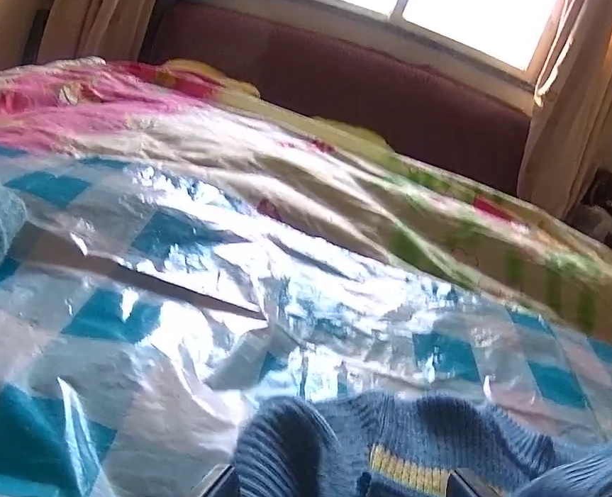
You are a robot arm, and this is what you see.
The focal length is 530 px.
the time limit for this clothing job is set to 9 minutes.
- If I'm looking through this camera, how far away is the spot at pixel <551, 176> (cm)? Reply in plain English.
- Roughly 192.2 centimetres.
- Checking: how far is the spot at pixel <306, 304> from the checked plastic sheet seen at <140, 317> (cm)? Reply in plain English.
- Straight line: 13.5 centimetres.
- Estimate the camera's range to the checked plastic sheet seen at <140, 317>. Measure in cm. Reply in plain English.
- It's about 28.6 centimetres away.
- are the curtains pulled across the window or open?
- the curtains are open, with light coming through the window.
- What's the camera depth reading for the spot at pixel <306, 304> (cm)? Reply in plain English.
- About 38.4 centimetres from the camera.
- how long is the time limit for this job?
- the time limit is 9 minutes.
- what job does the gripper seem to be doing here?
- handling or folding a blue knit garment
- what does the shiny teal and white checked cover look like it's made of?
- it looks like it's made of plastic.
